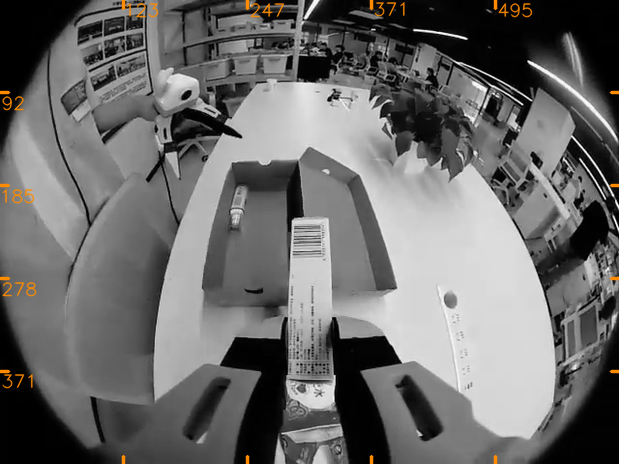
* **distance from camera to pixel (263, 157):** 58.8 centimetres.
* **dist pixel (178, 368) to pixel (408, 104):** 74.9 centimetres.
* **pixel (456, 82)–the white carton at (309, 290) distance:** 706.2 centimetres.
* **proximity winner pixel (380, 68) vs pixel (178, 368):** Pixel (178, 368).
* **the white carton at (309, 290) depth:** 12.5 centimetres.
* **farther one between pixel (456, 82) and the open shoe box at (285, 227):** Pixel (456, 82).
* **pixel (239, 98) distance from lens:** 195.0 centimetres.
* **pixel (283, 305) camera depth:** 32.4 centimetres.
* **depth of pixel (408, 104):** 40.5 centimetres.
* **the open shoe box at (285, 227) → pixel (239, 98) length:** 230.8 centimetres.
